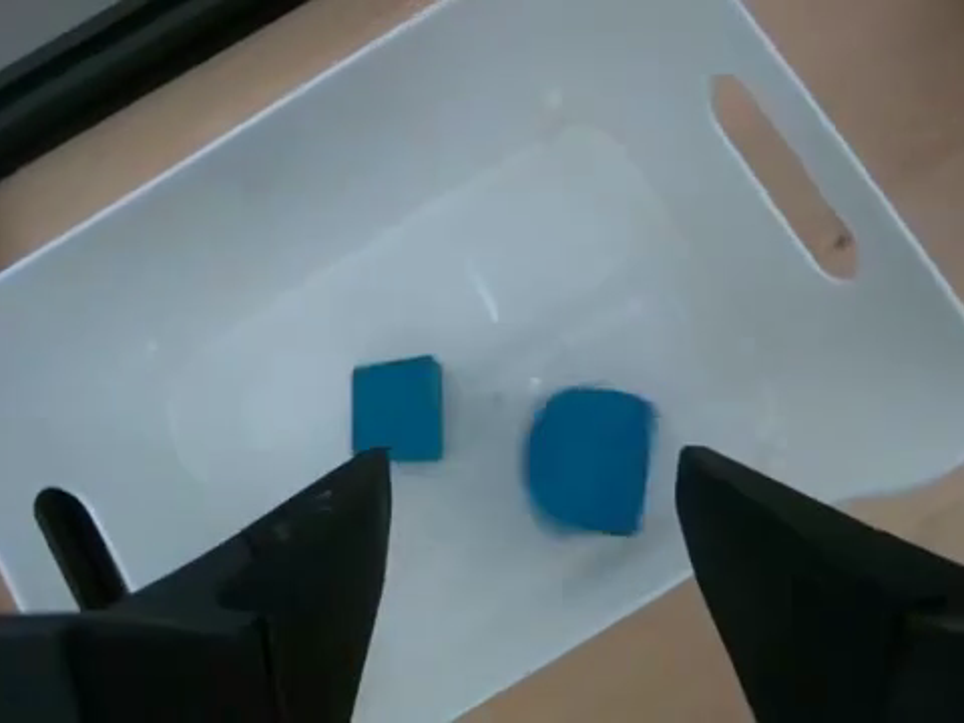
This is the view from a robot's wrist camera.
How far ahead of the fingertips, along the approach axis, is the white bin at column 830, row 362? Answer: approximately 8.6 centimeters
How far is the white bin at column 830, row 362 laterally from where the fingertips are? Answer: right 9.7 centimeters
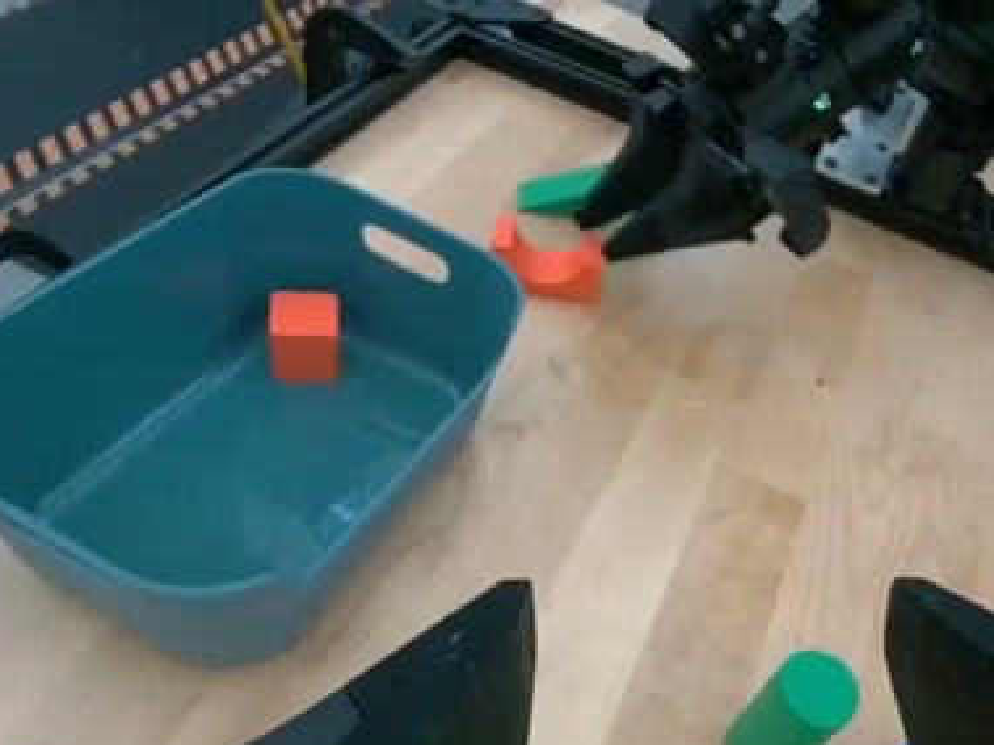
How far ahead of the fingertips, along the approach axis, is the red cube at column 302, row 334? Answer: approximately 28.7 centimeters
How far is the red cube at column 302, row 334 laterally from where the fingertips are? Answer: left 15.9 centimeters
